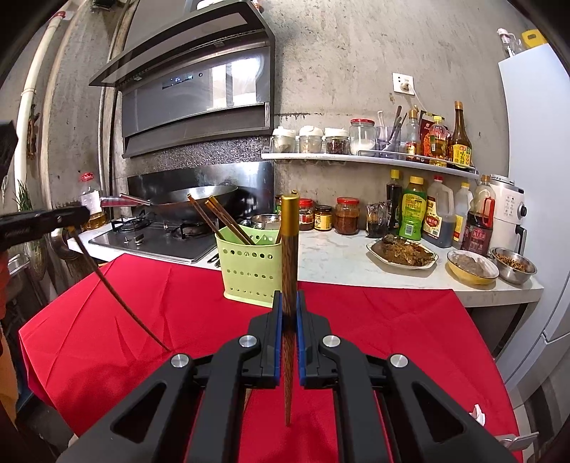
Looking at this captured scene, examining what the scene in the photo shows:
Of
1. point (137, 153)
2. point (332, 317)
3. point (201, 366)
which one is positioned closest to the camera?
point (201, 366)

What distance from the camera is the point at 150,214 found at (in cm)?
91.4

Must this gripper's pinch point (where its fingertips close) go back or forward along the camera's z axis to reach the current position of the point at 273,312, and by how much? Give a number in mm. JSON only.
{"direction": "back", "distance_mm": 30}

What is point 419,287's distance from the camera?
0.453 metres

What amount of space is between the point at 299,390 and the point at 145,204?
674 millimetres

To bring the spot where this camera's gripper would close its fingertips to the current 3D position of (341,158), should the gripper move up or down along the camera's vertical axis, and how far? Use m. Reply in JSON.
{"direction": "up", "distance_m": 0.311}

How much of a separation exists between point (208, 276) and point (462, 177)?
3.100ft

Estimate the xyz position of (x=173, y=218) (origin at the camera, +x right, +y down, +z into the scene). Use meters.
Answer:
(-0.382, -0.084, 0.660)

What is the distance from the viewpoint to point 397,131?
0.606 metres

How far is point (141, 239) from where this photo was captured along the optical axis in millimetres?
685

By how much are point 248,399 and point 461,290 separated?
534 millimetres

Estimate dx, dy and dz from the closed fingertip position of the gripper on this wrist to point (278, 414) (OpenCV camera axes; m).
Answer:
(-0.012, 0.170, 0.076)

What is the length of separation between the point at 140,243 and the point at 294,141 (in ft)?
2.233

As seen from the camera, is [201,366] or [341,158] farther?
[341,158]

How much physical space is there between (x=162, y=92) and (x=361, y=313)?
118.6 cm

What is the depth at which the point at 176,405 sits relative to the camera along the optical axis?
45 millimetres

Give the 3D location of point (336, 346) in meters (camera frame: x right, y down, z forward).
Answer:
(0.019, 0.039, 0.076)

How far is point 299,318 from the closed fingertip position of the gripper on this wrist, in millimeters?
31

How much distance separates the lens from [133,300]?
0.397m

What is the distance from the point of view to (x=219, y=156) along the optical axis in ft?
2.881

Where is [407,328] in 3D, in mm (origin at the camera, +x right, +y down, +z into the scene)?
(214, 153, 329)

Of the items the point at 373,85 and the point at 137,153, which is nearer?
the point at 373,85

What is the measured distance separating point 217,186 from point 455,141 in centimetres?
97.7

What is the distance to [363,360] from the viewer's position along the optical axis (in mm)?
66

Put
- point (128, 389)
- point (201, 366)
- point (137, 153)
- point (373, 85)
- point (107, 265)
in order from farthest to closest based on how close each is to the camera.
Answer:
point (137, 153), point (373, 85), point (107, 265), point (128, 389), point (201, 366)

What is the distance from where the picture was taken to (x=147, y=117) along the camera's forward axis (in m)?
0.808

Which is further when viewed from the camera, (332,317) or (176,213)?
(176,213)
